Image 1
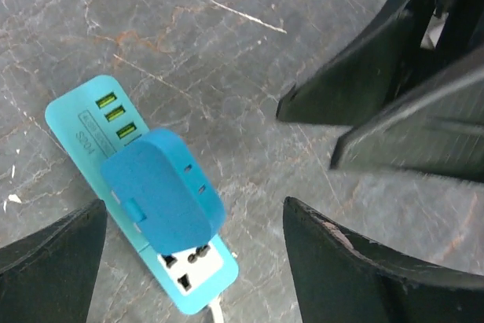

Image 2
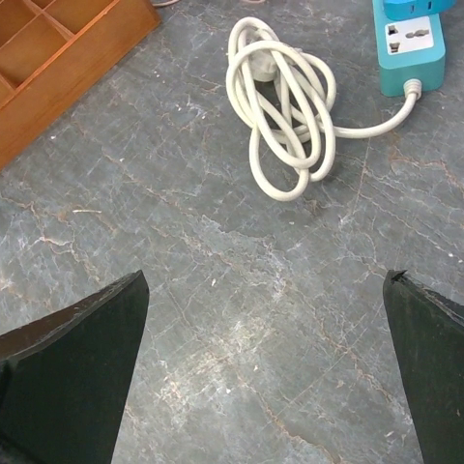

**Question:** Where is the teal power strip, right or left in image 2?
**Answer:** right

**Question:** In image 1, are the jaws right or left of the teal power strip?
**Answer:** right

